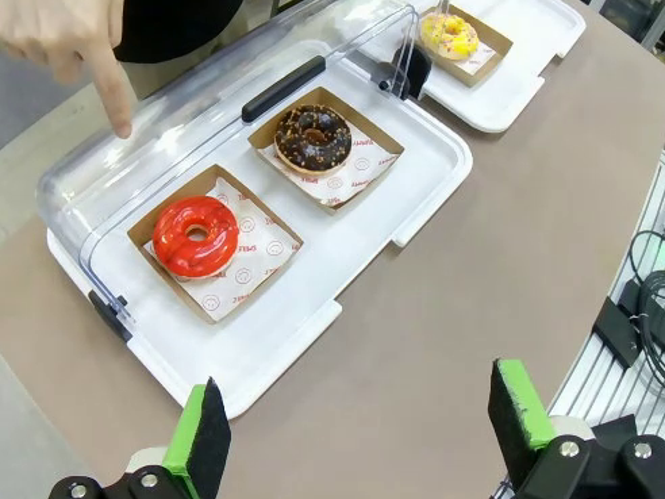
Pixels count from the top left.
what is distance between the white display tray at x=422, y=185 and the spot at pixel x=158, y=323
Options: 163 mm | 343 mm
343 mm
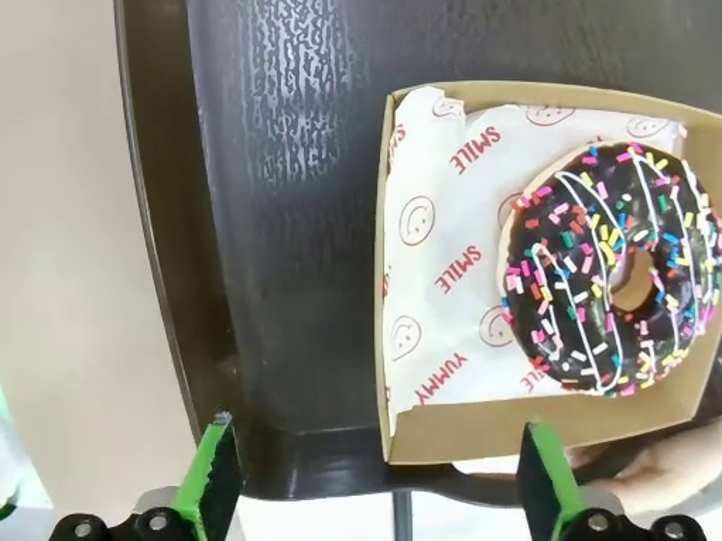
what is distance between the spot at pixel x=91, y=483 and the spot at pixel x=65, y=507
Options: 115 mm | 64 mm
64 mm
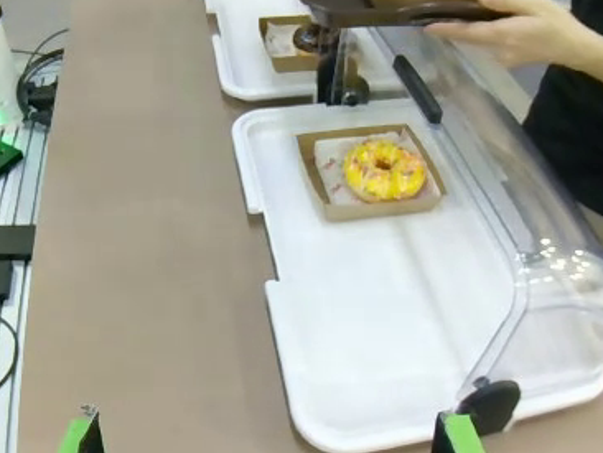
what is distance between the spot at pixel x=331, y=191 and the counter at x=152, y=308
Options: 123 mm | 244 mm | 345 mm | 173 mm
244 mm
